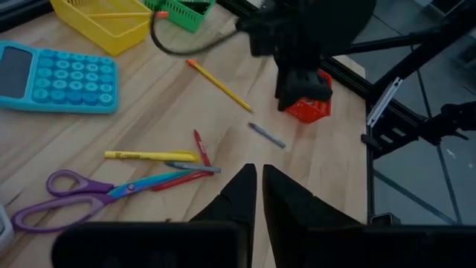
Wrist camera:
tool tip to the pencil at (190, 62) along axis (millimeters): 431
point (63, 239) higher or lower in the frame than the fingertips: lower
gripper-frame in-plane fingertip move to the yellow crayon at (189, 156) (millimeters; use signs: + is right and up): -91, -107
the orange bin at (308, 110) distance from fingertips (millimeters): 448
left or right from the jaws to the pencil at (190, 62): left
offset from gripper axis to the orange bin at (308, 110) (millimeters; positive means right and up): 139, -72
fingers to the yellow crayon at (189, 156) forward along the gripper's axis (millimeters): 254
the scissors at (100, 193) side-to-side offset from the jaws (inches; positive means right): -7
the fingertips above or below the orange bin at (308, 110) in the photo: below
